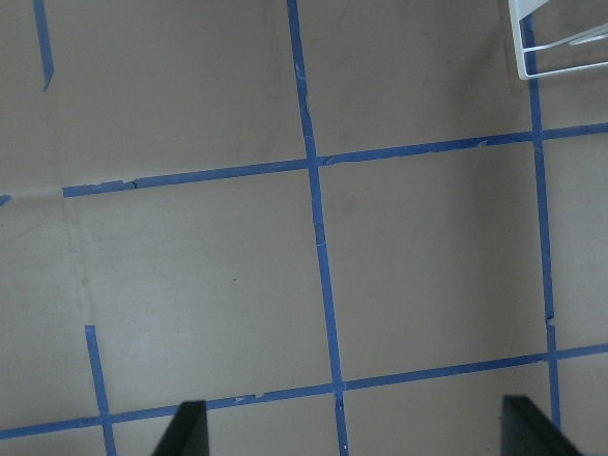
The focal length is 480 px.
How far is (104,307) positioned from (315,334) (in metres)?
0.22

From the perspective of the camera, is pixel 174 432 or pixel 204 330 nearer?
pixel 174 432

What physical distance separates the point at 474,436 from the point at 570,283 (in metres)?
0.20

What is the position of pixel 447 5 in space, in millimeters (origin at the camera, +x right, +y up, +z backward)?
(145, 224, -485)

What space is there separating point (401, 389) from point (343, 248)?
0.17 meters

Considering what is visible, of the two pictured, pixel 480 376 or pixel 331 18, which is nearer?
pixel 331 18

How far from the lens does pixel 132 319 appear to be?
49.9 centimetres

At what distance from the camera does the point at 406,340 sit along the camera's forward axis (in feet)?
1.68

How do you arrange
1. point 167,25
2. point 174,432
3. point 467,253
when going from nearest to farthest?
point 174,432, point 167,25, point 467,253

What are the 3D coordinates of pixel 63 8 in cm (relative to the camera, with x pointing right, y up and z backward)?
(-23.2, 21.2, -47.2)

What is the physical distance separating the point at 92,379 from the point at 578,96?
58.6 centimetres

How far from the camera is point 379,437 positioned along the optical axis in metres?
0.52

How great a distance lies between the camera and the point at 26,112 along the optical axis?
18.84 inches

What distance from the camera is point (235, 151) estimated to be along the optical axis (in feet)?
1.61

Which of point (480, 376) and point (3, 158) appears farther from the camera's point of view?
point (480, 376)

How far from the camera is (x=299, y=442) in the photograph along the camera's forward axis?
1.698ft

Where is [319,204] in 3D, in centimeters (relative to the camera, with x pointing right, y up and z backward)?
(1.6, 2.4, -49.7)

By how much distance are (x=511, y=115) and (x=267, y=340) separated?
34.6 centimetres

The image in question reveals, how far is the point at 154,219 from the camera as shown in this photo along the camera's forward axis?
49.2 centimetres

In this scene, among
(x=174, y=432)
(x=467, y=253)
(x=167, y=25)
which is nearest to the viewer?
(x=174, y=432)

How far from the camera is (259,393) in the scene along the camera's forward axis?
1.678ft

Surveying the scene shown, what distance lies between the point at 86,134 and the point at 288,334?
28.6cm

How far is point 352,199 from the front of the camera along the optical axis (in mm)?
498
